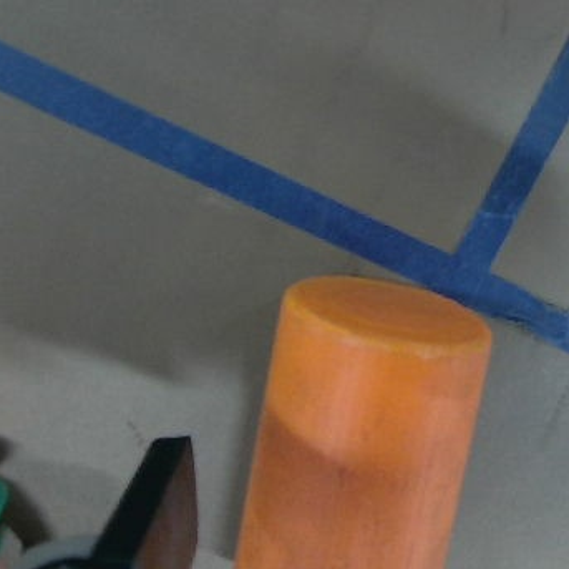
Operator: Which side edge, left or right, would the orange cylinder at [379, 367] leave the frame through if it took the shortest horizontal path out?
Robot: right
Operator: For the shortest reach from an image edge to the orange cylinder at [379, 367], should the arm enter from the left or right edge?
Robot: right
